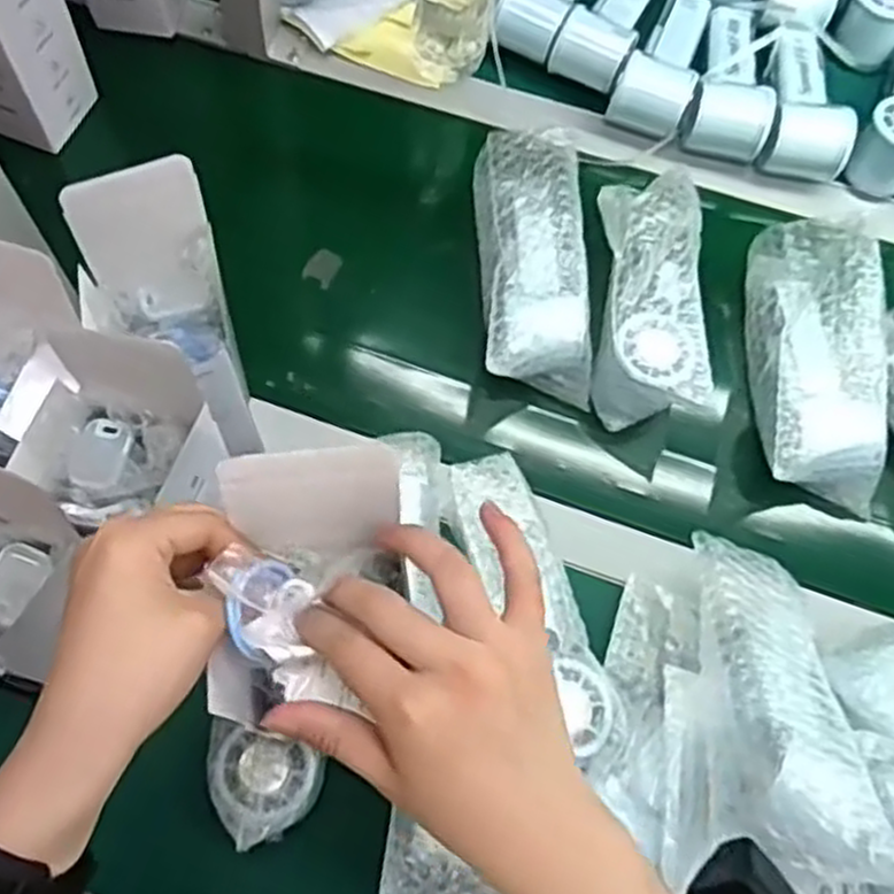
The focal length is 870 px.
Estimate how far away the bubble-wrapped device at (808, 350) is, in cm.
62.9
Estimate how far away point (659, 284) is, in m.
0.620
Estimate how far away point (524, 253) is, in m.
0.637
